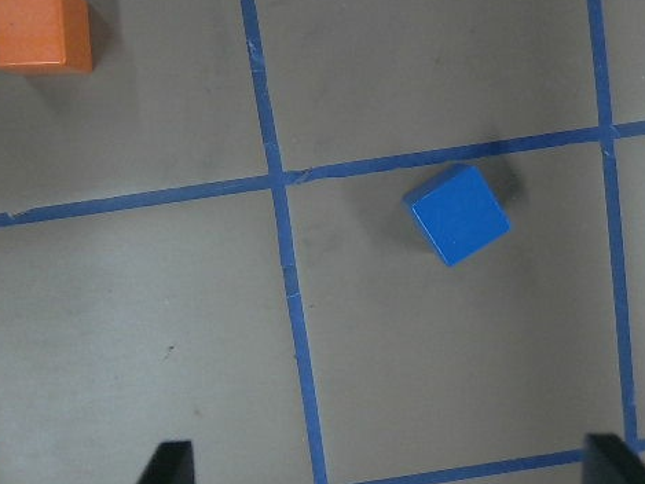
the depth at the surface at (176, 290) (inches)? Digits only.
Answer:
18.2
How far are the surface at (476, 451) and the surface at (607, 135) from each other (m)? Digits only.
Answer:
0.253
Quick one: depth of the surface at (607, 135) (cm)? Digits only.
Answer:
45.1
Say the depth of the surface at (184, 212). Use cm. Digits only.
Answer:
45.5
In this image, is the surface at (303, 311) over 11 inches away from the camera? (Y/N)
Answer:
Y.
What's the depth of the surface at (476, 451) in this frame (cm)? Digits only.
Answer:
48.6
